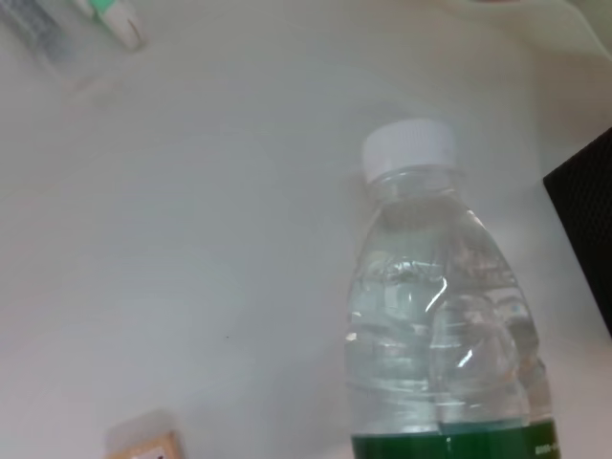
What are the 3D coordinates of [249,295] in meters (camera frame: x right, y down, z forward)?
(-0.023, 0.024, 0.209)

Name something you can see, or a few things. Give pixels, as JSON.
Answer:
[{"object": "eraser", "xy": [144, 446]}, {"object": "bottle", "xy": [440, 335]}]

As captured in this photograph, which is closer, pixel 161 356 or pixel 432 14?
pixel 161 356

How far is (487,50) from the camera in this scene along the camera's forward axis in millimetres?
252

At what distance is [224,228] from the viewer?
21.5cm

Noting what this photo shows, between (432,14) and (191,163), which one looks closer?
(191,163)

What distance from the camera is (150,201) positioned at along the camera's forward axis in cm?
21.4

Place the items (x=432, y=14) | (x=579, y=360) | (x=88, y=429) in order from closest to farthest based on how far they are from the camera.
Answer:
(x=88, y=429) < (x=579, y=360) < (x=432, y=14)

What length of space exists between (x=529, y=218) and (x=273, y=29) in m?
0.130

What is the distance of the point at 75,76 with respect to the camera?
0.740ft

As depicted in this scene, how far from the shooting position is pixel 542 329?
0.219 m

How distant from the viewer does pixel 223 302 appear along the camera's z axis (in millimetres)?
207

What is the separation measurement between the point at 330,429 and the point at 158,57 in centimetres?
15.6

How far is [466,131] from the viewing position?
0.239 meters

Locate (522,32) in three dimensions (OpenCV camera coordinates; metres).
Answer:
(0.092, -0.087, 0.256)

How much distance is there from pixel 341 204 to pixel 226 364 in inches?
2.90

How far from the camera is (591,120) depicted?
0.813 ft

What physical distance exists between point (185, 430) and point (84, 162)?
0.103 meters
